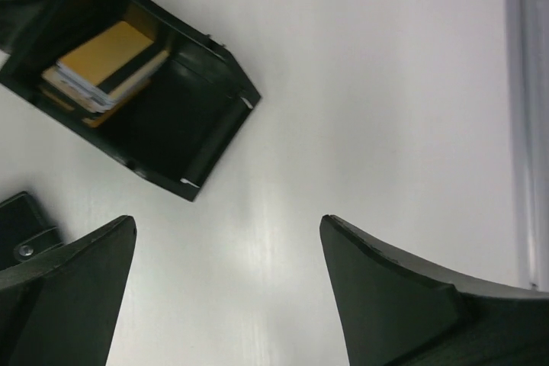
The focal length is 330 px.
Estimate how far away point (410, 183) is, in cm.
35.5
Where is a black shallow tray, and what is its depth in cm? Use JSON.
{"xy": [168, 135], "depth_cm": 33.5}
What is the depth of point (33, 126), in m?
0.328
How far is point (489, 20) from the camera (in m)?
0.360
